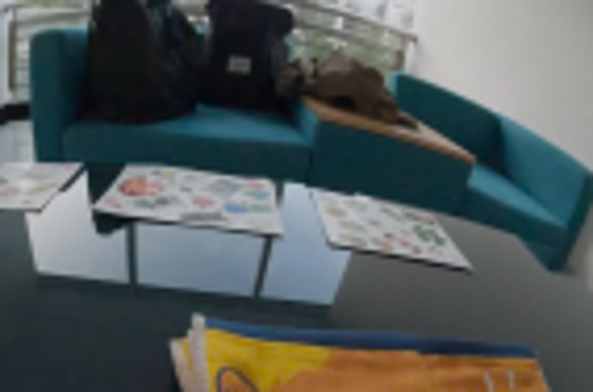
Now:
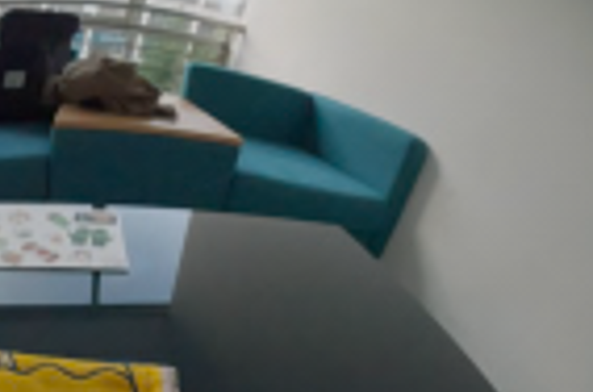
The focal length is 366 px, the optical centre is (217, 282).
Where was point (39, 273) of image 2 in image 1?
[415, 262]
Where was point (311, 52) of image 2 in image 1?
[488, 71]
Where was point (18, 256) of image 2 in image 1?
[386, 244]
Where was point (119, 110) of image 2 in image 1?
[368, 112]
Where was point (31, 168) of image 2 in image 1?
[291, 156]
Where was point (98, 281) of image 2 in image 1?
[460, 277]
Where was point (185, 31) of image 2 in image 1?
[359, 35]
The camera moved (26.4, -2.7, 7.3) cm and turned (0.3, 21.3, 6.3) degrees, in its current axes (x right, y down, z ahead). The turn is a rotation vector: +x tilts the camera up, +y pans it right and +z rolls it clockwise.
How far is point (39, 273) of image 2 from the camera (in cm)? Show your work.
In image 1: (415, 262)
Lens distortion: too large to triangulate
Depth ~ 36.2 cm
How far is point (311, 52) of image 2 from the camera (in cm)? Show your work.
In image 1: (488, 71)
Lens distortion: too large to triangulate
Depth ~ 155.4 cm
